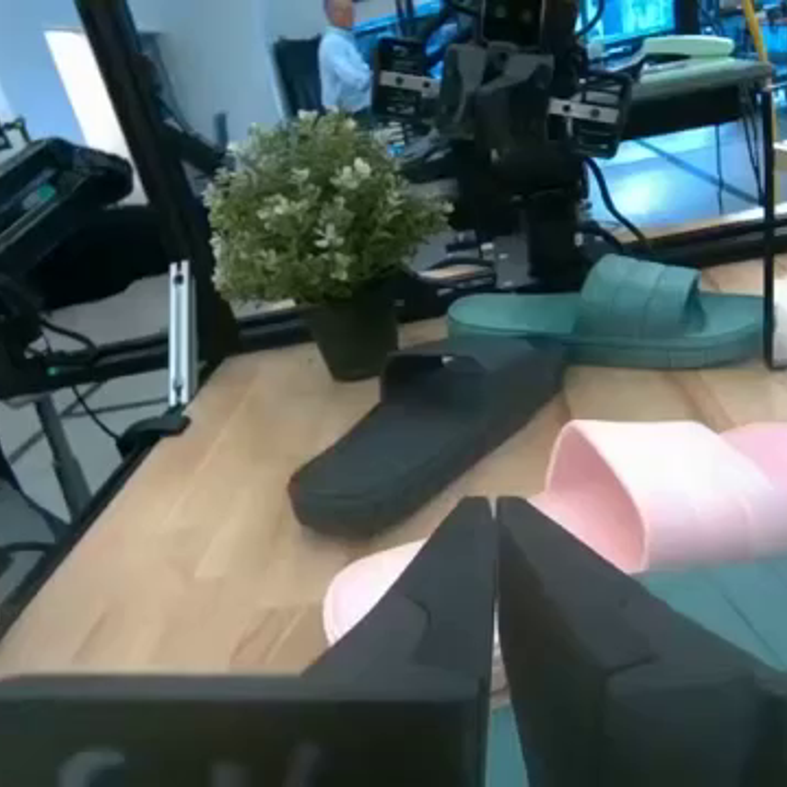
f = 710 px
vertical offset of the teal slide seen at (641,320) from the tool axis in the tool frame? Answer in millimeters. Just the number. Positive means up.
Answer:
-70
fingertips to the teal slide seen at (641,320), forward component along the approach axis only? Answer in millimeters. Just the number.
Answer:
401
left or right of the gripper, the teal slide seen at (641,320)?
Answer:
right
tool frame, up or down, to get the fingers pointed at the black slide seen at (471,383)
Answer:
down
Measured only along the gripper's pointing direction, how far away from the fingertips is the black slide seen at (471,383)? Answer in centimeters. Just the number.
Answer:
32.6
